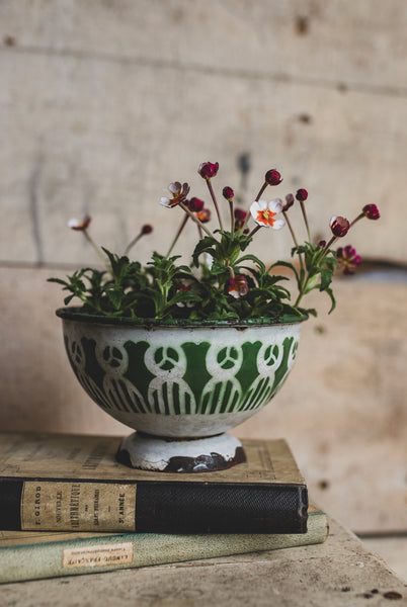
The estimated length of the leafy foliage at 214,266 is 7.4 inches.
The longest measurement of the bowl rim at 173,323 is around 5.4 inches.
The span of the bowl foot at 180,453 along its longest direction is 2.9 inches.
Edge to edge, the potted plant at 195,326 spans 6.5 inches.
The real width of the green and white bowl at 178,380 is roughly 4.4 inches.
